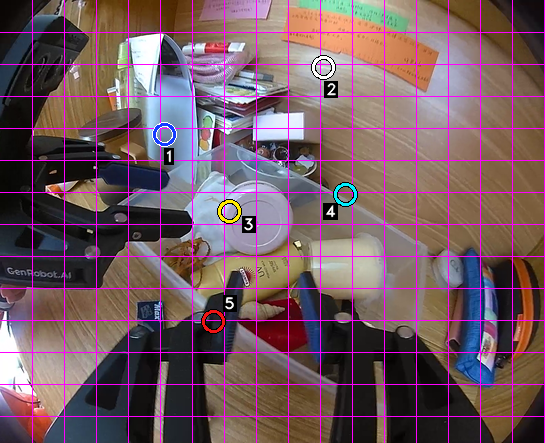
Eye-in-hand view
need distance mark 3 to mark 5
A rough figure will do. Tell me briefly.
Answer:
10 cm or so.
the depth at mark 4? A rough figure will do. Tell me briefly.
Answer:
About 31 cm.
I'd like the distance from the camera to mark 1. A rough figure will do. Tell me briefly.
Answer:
It's 27 cm away.
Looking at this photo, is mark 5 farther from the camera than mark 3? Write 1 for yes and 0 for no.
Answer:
0
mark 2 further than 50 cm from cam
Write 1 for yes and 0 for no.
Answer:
0
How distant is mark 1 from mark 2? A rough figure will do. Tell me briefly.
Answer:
25 cm or so.
